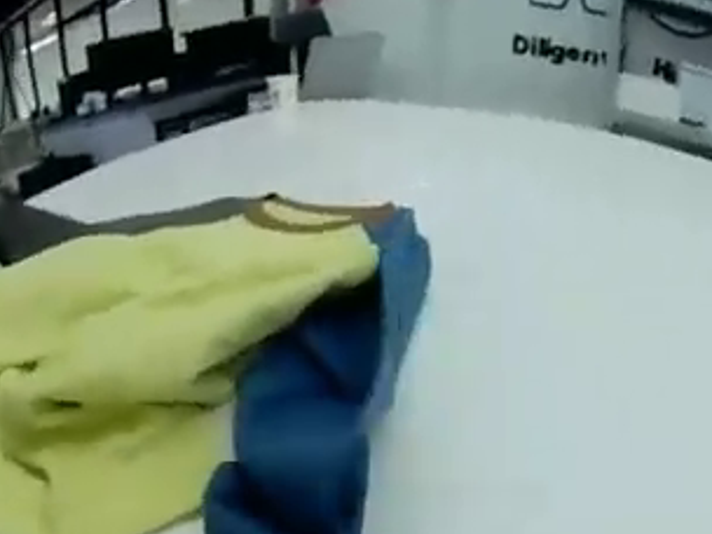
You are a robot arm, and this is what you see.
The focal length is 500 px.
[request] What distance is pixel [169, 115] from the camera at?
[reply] Approx. 2.24m
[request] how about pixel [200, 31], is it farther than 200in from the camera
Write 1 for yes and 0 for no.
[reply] 0
